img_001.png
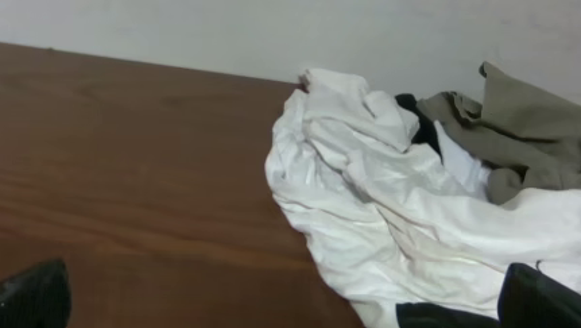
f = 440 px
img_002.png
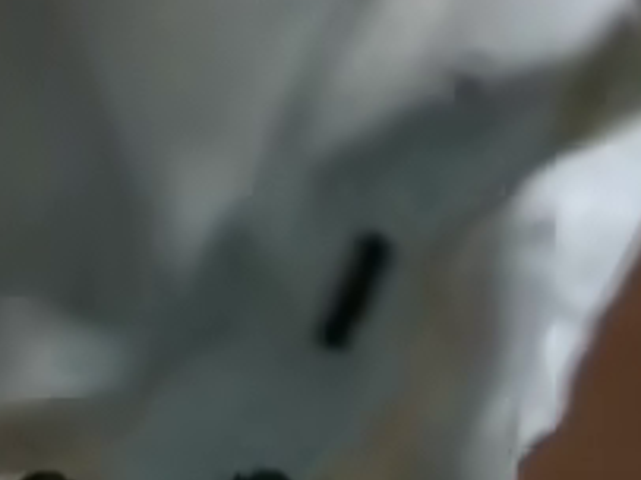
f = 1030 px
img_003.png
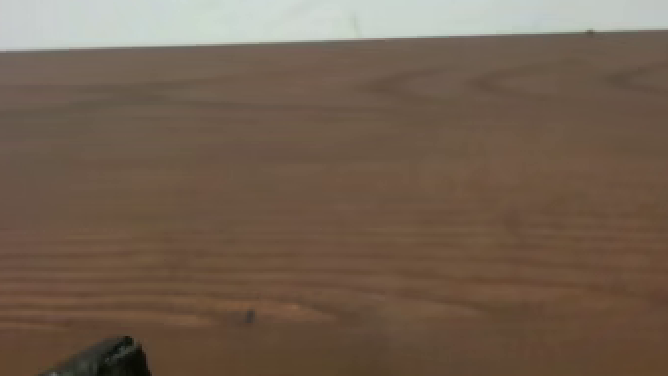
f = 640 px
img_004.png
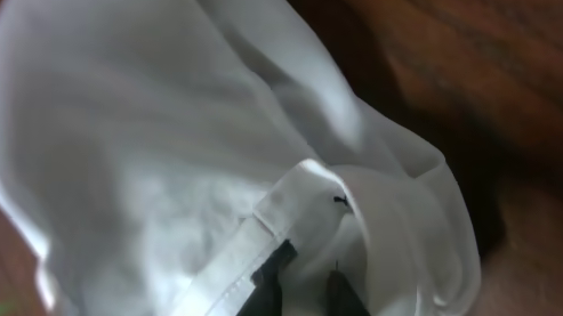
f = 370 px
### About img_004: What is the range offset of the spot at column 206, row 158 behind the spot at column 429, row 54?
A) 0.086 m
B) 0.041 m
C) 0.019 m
B)

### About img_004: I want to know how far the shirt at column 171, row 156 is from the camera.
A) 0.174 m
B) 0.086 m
A)

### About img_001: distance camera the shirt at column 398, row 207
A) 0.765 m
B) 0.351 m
B)

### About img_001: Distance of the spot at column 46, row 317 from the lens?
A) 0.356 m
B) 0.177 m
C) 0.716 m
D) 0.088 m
D)

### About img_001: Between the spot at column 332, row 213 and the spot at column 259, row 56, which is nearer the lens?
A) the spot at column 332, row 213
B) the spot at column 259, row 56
A)

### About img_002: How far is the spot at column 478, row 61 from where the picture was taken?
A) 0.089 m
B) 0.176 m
B)

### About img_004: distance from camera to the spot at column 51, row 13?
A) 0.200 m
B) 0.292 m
A)

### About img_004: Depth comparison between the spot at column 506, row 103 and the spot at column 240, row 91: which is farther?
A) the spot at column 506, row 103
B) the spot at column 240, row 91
B)

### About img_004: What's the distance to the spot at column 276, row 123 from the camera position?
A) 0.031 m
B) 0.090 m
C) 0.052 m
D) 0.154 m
D)

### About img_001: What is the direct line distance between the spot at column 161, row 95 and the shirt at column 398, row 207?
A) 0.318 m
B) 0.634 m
A)

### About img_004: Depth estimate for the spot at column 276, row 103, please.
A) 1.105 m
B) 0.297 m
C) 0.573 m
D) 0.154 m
D)

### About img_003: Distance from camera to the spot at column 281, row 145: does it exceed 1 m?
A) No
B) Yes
A)

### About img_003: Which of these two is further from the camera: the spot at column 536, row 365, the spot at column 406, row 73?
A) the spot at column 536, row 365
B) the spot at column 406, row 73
B)

